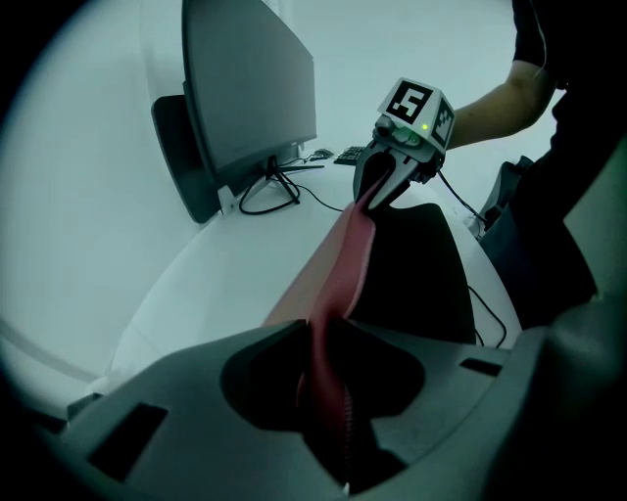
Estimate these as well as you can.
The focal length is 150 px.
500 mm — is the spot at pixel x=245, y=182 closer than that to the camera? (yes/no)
Yes.
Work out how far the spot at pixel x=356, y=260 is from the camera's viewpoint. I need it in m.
0.152 m.
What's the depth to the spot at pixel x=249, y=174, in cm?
38.9 cm.
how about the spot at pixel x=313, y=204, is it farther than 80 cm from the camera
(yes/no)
No.
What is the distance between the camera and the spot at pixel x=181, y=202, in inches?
8.8 in.
